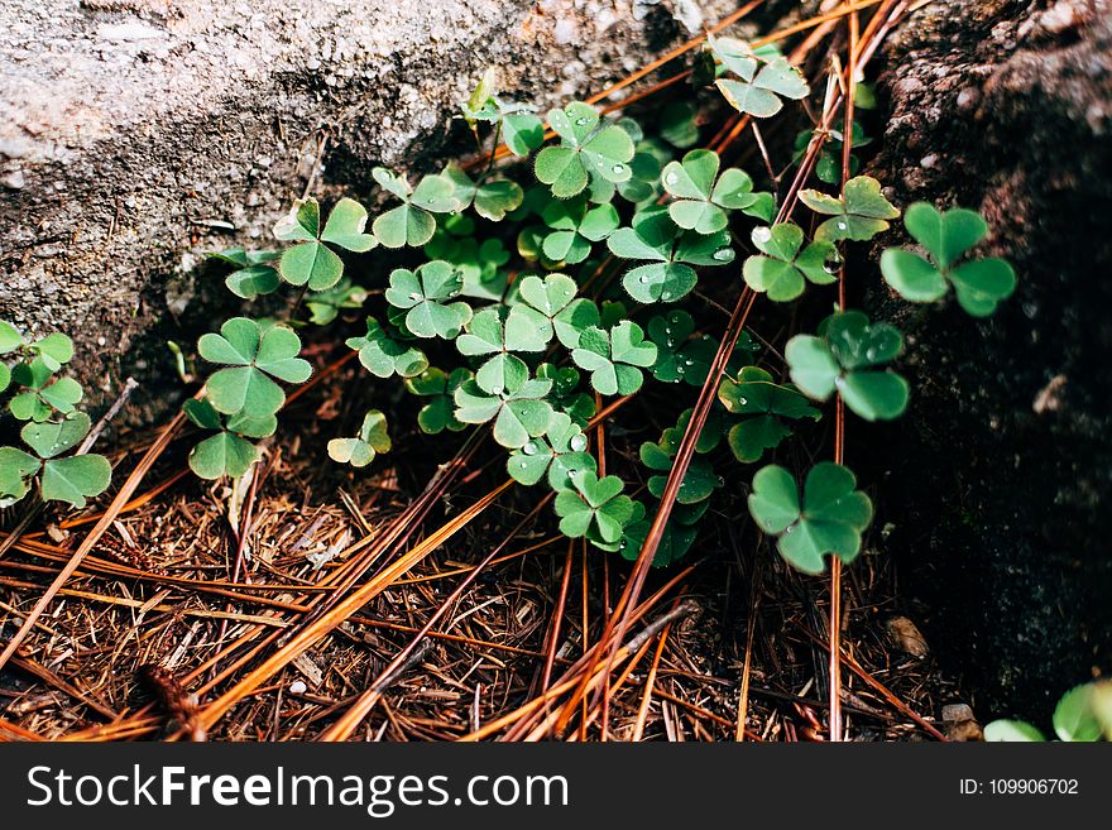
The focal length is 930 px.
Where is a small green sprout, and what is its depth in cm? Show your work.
Position in the image: (944, 259)
Edges: (890, 248), (1010, 293)
Size in pixels = sqrt((1010 - 890)**2 + (293 - 248)**2) = 128 px
Actual size ~ 2.2 cm
Depth = focal length * actual size / size in pixels = 930 * 2.2 / 128 = 16.0 cm
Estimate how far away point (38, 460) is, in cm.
18.5
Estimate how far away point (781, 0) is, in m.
0.212
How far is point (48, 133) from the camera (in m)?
0.175
